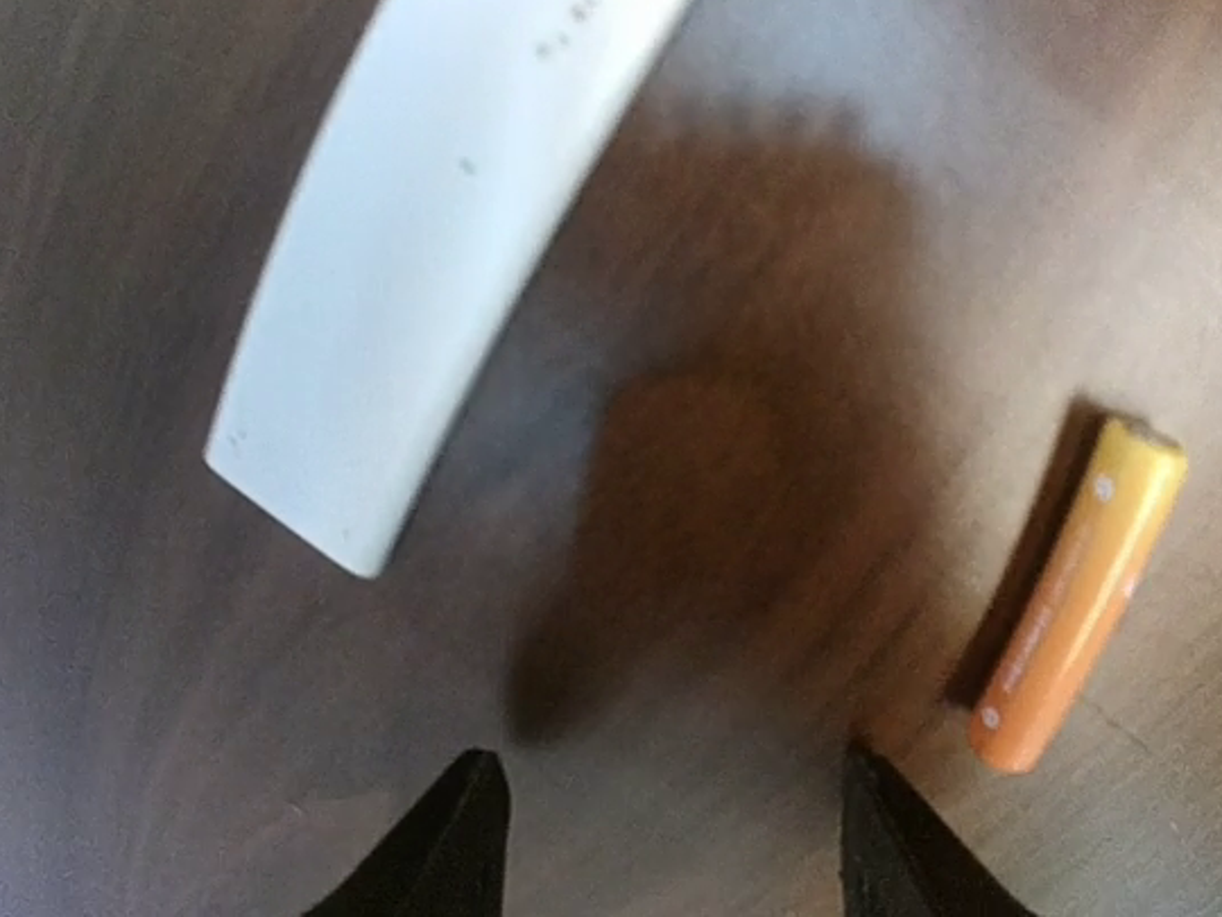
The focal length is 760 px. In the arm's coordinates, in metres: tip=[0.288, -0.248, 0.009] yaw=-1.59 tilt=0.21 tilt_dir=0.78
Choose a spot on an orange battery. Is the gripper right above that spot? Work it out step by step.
Orange battery: at (1076, 592)
Spot straight below the gripper: (677, 772)
Error right in the image ≈ 0.044 m
Error up in the image ≈ 0.037 m
Image right, in the arm's axes = (cos(yaw), sin(yaw)) = (cos(-1.59), sin(-1.59)) = (-0.019, -1.000)
Image up, in the arm's axes = (-sin(yaw), cos(yaw)) = (1.000, -0.019)
Move = error right × image right + error up × image up = 0.044 × (-0.019, -1.000) + 0.037 × (1.000, -0.019) = (0.036, -0.045) m
Target = tip + move = (0.288, -0.248) + (0.036, -0.045) = (0.324, -0.293) m
Length of the move = √(0.036² + (-0.045)²) = 0.058 m
Lined up (within 0.02 m)? 0.058 ≥ 0.02, so no
